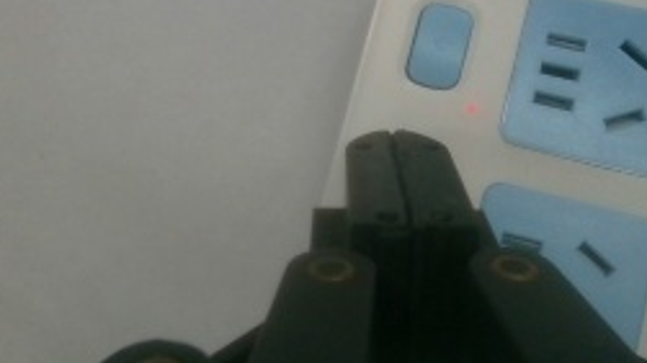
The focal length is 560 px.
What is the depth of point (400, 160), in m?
0.089
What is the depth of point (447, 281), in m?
0.076
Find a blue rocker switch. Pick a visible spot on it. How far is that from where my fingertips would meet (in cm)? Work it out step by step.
Where the fingertips would meet: pixel (386, 171), depth ≈ 11.2 cm
Blue rocker switch: pixel (439, 42), depth ≈ 12.0 cm
Ahead = object depth - fingertip depth = 12.0 - 11.2 = 0.8 cm
Right of the fingertips ≈ 1.2 cm
Down from the fingertips ≈ -2.7 cm
Total distance = √(ahead² + right² + down²) = √(0.8² + 1.2² + (-2.7)²) = 3.1 cm
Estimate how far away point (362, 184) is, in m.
0.083
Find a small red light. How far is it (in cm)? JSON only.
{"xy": [475, 106], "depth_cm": 11.7}
